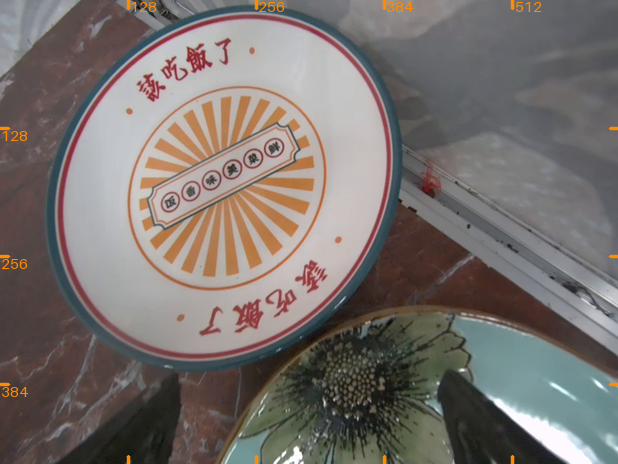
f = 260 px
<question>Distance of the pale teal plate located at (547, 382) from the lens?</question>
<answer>Depth: 10.6 centimetres.</answer>
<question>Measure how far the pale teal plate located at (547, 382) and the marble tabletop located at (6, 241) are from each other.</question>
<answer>Best guess: 31.7 centimetres.</answer>
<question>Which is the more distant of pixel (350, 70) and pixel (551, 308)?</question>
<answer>Pixel (350, 70) is more distant.</answer>
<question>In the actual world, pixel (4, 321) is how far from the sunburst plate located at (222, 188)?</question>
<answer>It's about 15.8 centimetres.</answer>
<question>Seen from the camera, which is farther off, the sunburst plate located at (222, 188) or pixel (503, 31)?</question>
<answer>The sunburst plate located at (222, 188) is farther.</answer>
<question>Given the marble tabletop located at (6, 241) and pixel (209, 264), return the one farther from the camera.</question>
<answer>Probably the marble tabletop located at (6, 241).</answer>
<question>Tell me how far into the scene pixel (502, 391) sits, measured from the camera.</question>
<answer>11.1 centimetres or so.</answer>
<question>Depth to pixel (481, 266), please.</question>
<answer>Pixel (481, 266) sits about 13.5 centimetres away.</answer>
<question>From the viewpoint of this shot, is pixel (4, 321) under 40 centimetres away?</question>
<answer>yes</answer>
